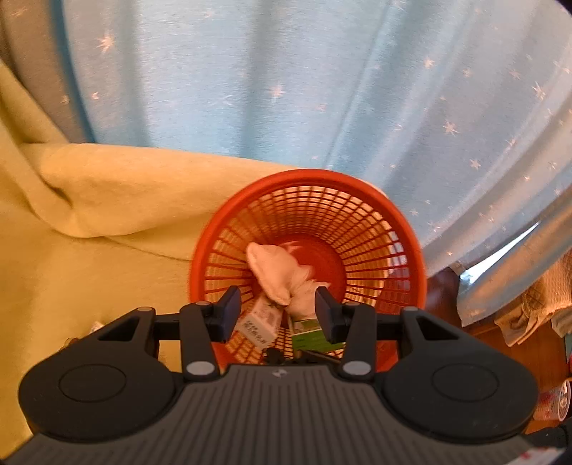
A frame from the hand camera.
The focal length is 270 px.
### Give the depth of the point at 335,197 relative to the camera. (in mm)
roughly 247 millimeters

### What's the distance from my viewpoint to the point at 93,175 in mm?
roughly 279 millimeters

### how far the point at 226,307 from the point at 93,175
(in mm)
roughly 296 millimeters

### 80 millimeters — is the point at 226,307 closer than that to the camera?
no

### The point at 496,223: less than 300 millimeters from camera?
no

### In this picture, how far from the camera is the point at 410,181 in mm?
roughly 478 millimeters

### How far into the scene is the point at 246,4, counting from the camera in mm?
roughly 206 millimeters

### 400 millimeters — is the point at 218,23 closer than that to the camera?
yes

